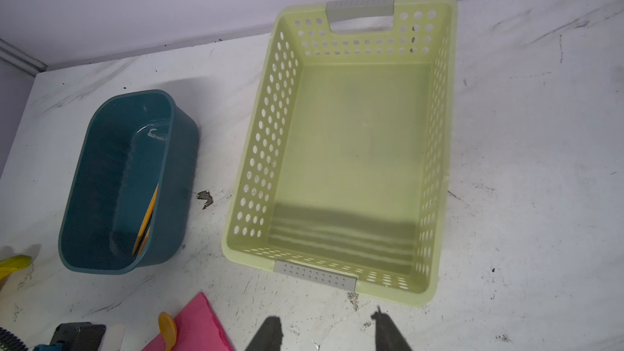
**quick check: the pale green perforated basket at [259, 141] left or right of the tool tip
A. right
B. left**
B

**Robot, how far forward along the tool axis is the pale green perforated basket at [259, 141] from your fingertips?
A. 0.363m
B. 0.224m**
B

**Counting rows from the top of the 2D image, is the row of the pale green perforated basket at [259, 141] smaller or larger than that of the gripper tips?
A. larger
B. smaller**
B

